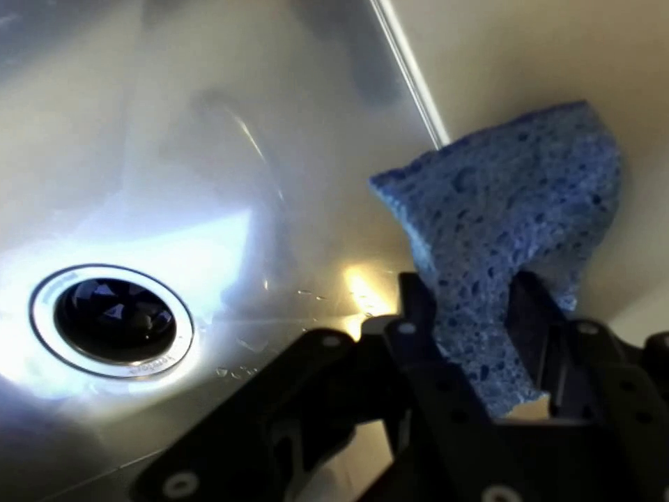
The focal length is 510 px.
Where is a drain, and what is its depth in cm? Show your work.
Location: (109, 319)
Edge pixels: (32, 321), (190, 321)
Size in the image = 190 - 32 = 158 px
Real size ≈ 11.5 cm
Depth = focal length × real size / size in the image = 510 × 11.5 / 158 = 37.1 cm
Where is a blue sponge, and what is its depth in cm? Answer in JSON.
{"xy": [500, 201], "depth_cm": 15.7}
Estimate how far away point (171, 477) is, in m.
0.080
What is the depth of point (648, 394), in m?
0.094
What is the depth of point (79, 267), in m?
0.362
